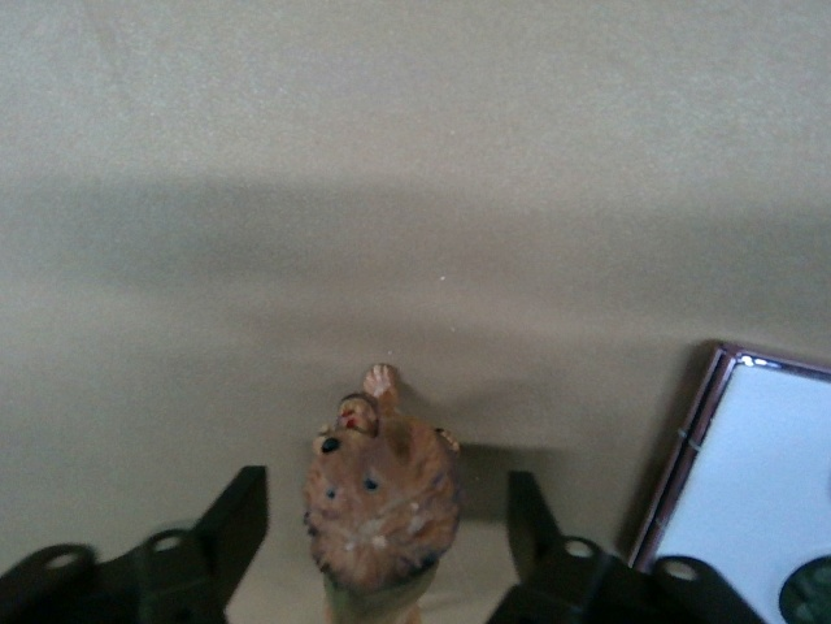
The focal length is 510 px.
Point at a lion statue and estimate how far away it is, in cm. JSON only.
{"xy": [379, 499], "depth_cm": 8.9}
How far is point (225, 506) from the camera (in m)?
0.129
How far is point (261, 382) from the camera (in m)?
0.161
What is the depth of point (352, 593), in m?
0.089
